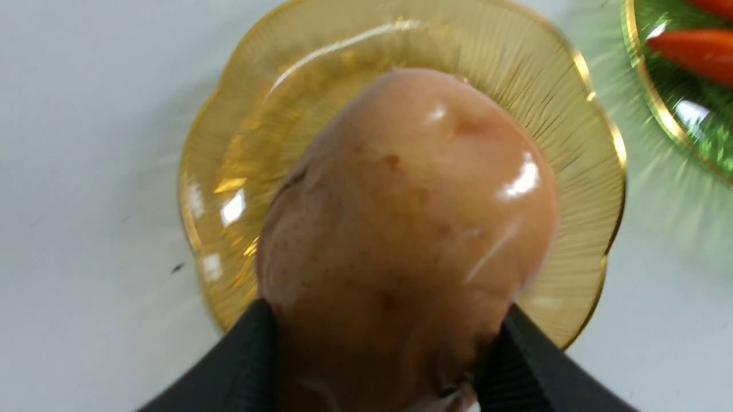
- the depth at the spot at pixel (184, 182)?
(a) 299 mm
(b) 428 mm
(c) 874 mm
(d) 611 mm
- (a)
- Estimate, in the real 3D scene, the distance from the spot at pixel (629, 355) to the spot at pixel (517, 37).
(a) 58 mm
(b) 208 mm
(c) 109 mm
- (b)
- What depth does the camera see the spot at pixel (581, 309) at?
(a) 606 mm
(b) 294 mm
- (b)
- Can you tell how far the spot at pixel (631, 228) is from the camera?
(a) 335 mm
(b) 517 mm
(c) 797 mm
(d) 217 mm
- (a)
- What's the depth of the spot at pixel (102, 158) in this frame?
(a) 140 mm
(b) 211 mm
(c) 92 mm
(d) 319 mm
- (d)
